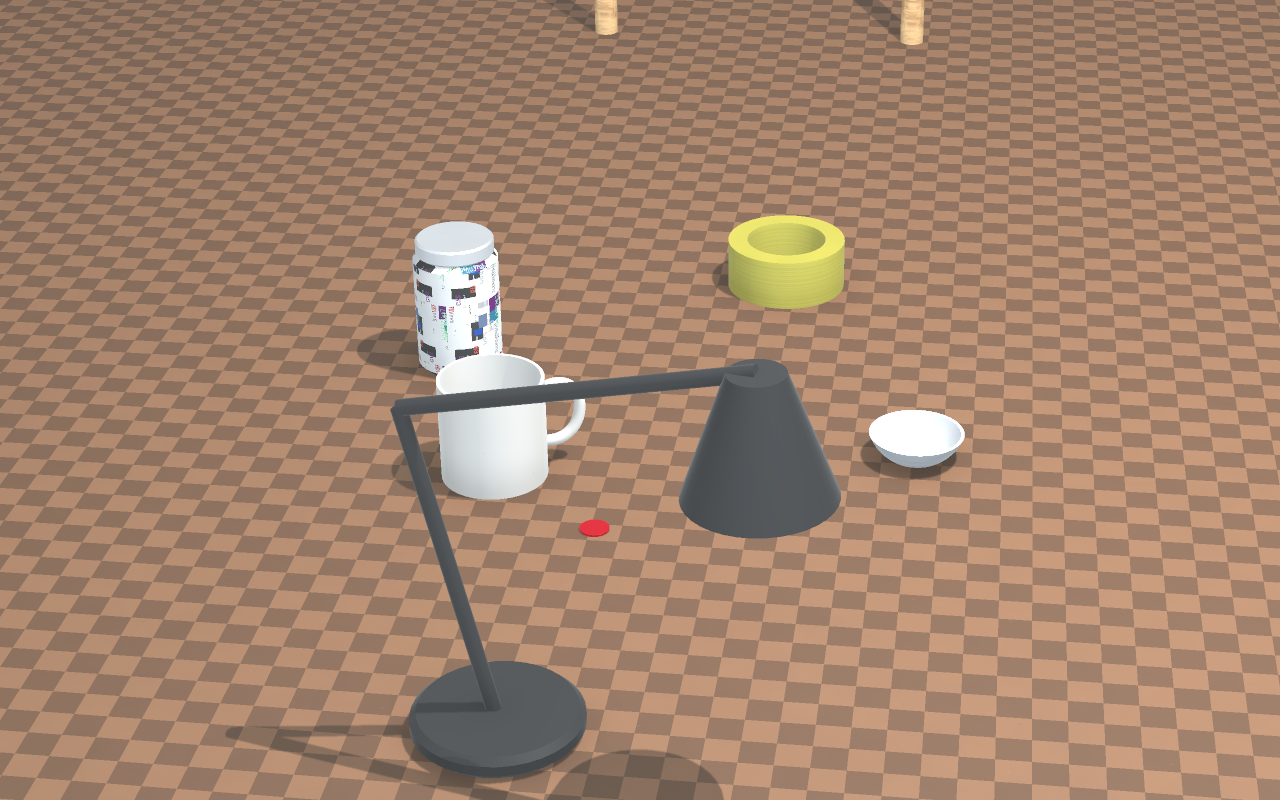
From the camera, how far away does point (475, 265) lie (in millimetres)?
2145

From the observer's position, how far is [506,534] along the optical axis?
1.953m

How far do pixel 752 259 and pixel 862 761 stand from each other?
2.400 ft

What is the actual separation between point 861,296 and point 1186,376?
0.330m

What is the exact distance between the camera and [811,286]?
90.64 inches

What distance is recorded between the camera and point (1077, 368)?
2.191 meters

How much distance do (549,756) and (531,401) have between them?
265mm

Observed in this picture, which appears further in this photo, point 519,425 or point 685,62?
point 685,62

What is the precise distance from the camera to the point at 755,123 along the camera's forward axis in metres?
2.729

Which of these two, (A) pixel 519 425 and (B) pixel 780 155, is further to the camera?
(B) pixel 780 155

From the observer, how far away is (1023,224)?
2.472 metres

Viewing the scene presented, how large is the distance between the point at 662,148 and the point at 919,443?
714mm

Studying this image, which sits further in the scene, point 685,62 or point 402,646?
point 685,62

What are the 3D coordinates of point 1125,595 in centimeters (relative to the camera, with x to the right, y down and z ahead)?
(37.5, 15.1, 185.8)

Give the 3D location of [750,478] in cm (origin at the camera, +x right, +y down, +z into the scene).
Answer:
(6.9, 4.9, 150.8)

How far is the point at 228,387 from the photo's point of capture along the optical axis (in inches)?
86.08

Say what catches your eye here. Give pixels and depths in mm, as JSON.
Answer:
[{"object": "coin", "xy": [594, 528], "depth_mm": 1955}]

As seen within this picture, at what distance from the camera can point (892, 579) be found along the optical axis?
6.181ft
